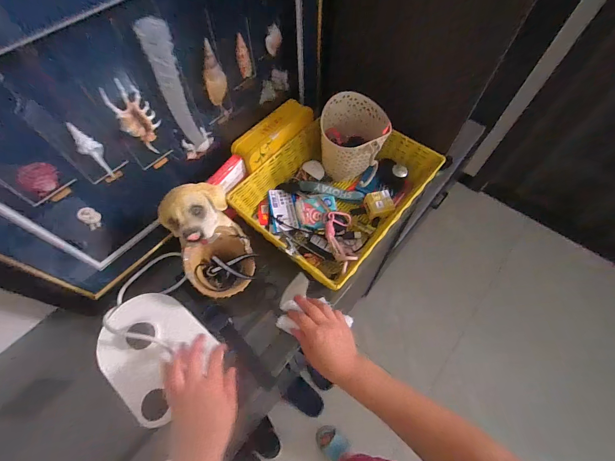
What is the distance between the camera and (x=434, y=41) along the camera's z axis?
49.6cm

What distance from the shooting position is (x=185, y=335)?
44.5cm

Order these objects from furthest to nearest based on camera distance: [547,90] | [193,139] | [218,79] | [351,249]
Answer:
[547,90]
[351,249]
[193,139]
[218,79]

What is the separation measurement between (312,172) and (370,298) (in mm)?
946

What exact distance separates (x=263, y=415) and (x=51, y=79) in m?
1.212

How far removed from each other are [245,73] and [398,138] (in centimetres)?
30.9

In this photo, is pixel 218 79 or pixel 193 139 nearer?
pixel 218 79

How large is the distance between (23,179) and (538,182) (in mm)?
1700

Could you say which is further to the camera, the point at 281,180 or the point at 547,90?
the point at 547,90

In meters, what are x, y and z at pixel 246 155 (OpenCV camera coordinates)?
(-0.107, -0.131, 0.515)

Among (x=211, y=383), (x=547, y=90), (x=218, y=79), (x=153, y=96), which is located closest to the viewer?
(x=211, y=383)

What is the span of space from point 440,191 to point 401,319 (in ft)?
1.964

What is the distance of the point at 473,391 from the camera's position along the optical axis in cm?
127.7

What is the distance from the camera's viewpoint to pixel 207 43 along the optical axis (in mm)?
410

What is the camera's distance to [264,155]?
529 mm

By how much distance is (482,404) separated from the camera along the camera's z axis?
49.52 inches

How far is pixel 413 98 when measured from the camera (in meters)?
0.553

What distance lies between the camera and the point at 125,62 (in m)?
0.366

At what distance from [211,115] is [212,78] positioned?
0.070m

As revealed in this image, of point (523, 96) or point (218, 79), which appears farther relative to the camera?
point (523, 96)

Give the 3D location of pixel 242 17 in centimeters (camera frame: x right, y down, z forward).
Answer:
(-9.9, -32.4, 44.6)

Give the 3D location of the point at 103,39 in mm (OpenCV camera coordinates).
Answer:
(-235, -221, 339)

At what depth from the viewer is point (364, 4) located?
1.748ft
